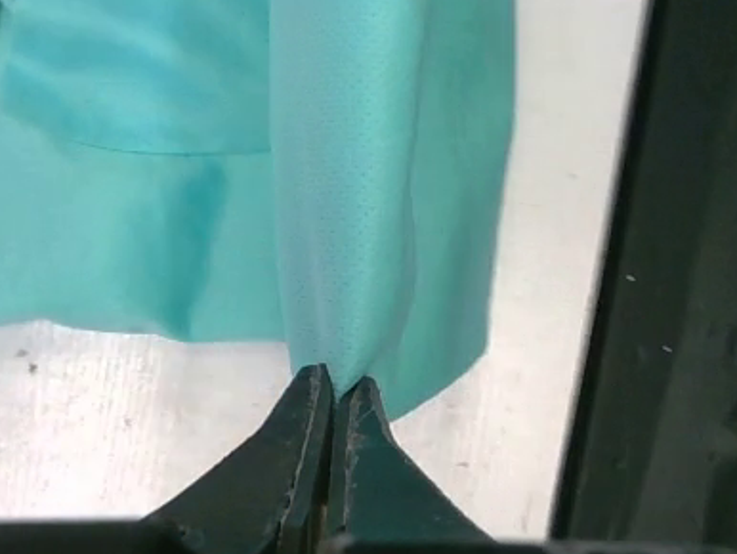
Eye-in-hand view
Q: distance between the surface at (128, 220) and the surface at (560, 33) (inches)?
7 inches
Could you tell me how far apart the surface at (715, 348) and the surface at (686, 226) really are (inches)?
2 inches
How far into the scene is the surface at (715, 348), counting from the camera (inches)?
13 inches
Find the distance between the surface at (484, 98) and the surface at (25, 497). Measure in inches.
9 inches
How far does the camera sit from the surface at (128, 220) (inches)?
11 inches
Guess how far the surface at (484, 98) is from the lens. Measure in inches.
12 inches
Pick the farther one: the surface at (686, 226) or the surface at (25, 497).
the surface at (686, 226)
